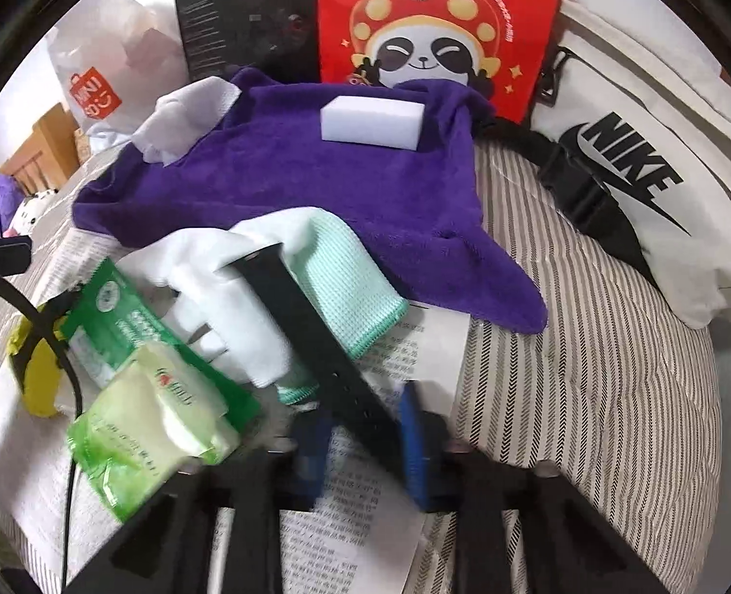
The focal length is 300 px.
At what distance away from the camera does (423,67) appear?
8.89 inches

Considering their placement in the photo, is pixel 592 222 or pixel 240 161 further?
pixel 240 161

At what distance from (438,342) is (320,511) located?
0.303ft

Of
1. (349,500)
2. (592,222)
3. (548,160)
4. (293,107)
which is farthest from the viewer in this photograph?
(293,107)

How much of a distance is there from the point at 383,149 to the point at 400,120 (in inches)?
1.14

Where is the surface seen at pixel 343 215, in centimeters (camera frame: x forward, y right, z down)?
(18.0, -1.4, -5.1)

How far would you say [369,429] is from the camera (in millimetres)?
106

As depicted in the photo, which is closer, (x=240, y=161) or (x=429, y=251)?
(x=429, y=251)

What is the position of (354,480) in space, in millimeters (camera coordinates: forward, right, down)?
(105, -5, 74)

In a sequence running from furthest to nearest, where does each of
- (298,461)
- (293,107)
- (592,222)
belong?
(293,107) > (592,222) > (298,461)

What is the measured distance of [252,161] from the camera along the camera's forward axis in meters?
0.219

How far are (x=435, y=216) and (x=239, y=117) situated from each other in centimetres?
24.6

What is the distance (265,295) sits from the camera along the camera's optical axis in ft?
0.364

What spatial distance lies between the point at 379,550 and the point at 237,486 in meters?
0.071

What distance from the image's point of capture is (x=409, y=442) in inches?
3.47

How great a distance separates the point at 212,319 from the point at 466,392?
0.115 m

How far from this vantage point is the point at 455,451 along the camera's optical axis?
0.251 ft

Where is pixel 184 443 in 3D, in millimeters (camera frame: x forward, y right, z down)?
(83, -66, 52)

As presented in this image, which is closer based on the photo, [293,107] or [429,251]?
[429,251]

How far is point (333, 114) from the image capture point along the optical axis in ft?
0.687

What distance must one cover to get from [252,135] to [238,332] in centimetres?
23.2

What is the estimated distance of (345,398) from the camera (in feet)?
0.349

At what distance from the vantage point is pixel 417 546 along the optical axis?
89 millimetres
